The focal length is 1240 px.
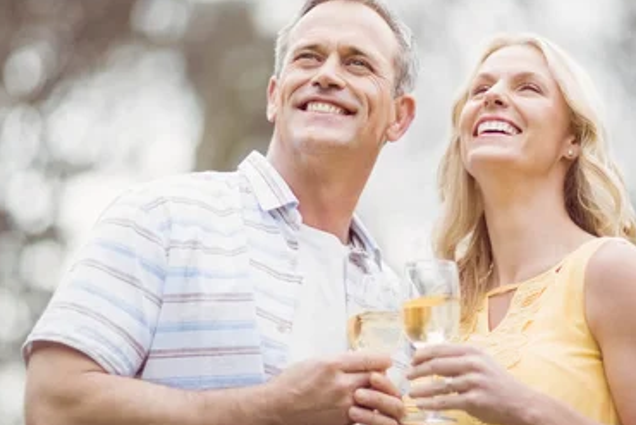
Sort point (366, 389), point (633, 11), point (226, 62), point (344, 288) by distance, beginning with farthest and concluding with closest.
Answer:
point (226, 62) > point (633, 11) > point (344, 288) > point (366, 389)

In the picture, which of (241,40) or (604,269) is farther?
(241,40)

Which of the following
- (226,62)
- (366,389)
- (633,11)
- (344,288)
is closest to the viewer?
(366,389)

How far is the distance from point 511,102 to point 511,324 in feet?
1.62

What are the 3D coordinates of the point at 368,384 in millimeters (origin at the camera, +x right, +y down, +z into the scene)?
(91, 308, 2239)

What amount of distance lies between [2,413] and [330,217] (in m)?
4.79

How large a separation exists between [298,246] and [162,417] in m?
0.58

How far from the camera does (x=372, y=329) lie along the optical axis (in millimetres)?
2221

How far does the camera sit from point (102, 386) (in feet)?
7.36

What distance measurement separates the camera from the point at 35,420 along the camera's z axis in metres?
2.29

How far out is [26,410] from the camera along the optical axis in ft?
7.58

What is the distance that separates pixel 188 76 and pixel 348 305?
6.13 metres

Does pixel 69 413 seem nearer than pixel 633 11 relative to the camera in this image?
Yes

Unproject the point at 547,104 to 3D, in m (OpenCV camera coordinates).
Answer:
(0.49, -0.23, 2.63)

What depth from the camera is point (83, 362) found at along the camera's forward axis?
2278mm

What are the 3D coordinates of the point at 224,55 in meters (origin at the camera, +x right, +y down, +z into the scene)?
(-0.64, -1.07, 8.53)

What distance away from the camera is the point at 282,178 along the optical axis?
2.82 meters

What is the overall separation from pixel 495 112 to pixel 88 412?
41.1 inches

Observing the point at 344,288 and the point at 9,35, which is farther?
the point at 9,35

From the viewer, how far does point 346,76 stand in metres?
2.86

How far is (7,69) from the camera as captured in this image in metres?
7.92

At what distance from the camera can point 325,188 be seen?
9.31 feet

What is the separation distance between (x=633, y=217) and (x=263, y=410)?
1003 mm
